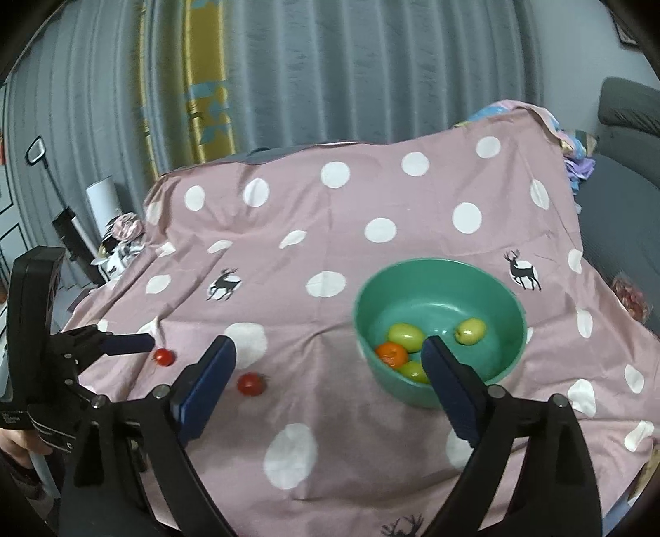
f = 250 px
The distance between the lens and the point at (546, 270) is 38 centimetres.
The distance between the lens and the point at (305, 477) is 16 centimetres.
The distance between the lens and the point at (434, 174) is 53 centimetres.
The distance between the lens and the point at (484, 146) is 48 centimetres.
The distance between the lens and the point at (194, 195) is 60 centimetres.
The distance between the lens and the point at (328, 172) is 59 centimetres.
